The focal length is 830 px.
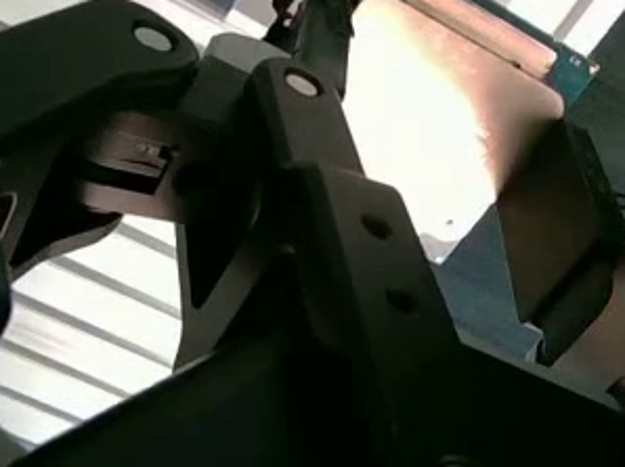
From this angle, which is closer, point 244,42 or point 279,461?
point 279,461

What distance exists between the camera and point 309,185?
0.092 meters

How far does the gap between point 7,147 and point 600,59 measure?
1.291m

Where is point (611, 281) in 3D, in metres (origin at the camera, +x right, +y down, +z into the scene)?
(0.045, 0.007, 0.122)

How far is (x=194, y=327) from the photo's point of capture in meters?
0.108

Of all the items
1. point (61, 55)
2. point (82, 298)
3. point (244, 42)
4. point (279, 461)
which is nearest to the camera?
point (279, 461)

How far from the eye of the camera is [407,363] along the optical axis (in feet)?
0.248

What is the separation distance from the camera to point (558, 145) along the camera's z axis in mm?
147

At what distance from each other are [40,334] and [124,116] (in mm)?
451

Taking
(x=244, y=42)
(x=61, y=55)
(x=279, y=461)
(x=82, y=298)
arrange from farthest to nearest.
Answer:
1. (x=82, y=298)
2. (x=244, y=42)
3. (x=61, y=55)
4. (x=279, y=461)

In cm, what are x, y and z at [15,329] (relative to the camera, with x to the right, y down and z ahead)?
(-17.8, 5.7, 52.6)

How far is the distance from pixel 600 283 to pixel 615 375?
0.94 inches

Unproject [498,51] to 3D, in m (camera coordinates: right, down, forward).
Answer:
(0.033, -0.032, 0.144)

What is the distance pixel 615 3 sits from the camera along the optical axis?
1.205 feet

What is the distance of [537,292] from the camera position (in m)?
0.137

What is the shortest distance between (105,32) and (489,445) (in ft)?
0.223

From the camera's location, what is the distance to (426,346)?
78mm

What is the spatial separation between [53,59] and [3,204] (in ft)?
0.058

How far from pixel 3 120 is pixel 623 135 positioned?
53.83 inches

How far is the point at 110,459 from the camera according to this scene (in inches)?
2.60

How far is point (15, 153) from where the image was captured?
0.285 feet

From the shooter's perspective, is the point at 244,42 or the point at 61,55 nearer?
the point at 61,55

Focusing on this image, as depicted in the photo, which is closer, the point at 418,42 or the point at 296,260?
the point at 296,260
